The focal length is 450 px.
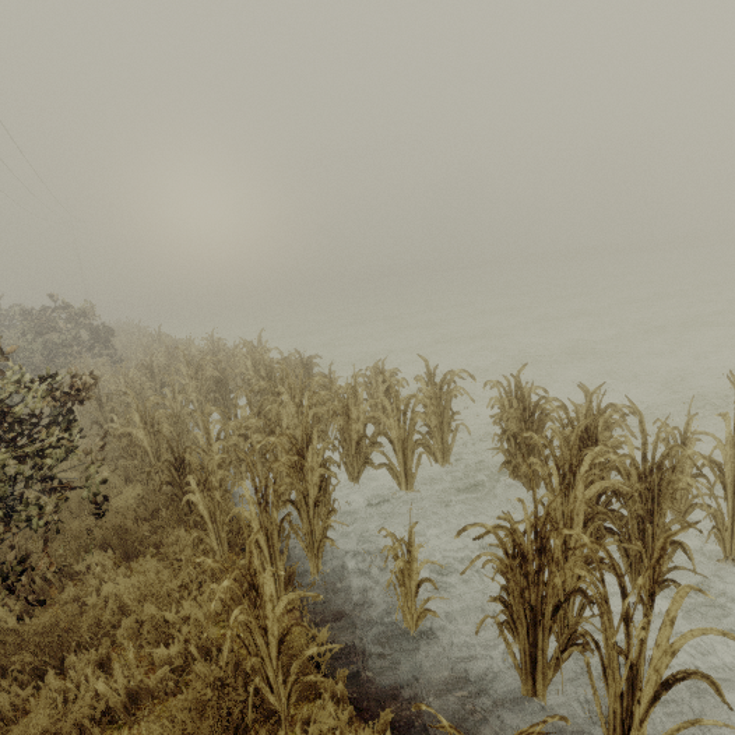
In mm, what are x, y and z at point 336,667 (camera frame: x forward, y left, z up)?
(3809, 262, -2597)

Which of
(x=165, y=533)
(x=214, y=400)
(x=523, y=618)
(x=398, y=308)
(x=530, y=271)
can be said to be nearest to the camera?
(x=523, y=618)

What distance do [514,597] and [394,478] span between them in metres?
3.53

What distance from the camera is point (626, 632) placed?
2.47 m

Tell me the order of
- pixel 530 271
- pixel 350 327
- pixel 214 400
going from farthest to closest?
pixel 530 271
pixel 350 327
pixel 214 400

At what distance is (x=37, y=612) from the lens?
395 cm

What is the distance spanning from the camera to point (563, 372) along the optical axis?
11844 millimetres

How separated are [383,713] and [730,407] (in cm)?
872

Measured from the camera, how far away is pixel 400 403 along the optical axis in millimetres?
6528

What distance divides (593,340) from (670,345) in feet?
7.89

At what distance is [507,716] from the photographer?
3.21 m

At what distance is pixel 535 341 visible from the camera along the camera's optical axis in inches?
627

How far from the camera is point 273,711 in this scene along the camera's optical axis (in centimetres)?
326

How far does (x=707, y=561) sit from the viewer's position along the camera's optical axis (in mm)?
4504

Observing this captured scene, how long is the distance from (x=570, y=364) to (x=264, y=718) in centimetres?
1163

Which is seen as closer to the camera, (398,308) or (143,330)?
(143,330)

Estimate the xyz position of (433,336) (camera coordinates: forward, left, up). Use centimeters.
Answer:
(1981, -301, 138)

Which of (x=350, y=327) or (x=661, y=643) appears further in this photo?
(x=350, y=327)
